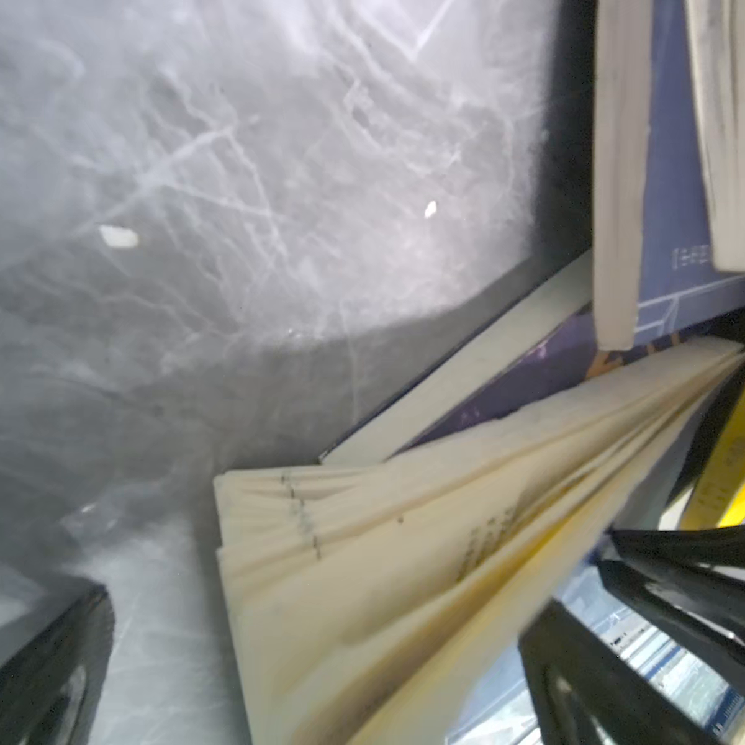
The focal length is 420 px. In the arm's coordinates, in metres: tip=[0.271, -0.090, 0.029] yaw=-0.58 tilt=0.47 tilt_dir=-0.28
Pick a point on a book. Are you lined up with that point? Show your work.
Book: pixel (460, 534)
Where the gripper would land: (276, 547)
Gap right in the picture ≈ 0.035 m
Gap up in the picture ≈ 0.014 m
Picture right, in the arm's axes = (cos(yaw), sin(yaw)) = (cos(-0.58), sin(-0.58)) = (0.836, -0.548)
Picture up, in the arm's axes = (-sin(yaw), cos(yaw)) = (0.548, 0.836)
Move = gap right * picture right + gap up * picture up = 0.035 * (0.836, -0.548) + 0.014 * (0.548, 0.836) = (0.037, -0.007) m
New position = tip + move = (0.271, -0.090) + (0.037, -0.007) = (0.308, -0.097) m
Length of the move = sqrt(0.037^2 + (-0.007)^2) = 0.038 m
Lined up (within 0.02 m)? 0.038 >= 0.02, so no
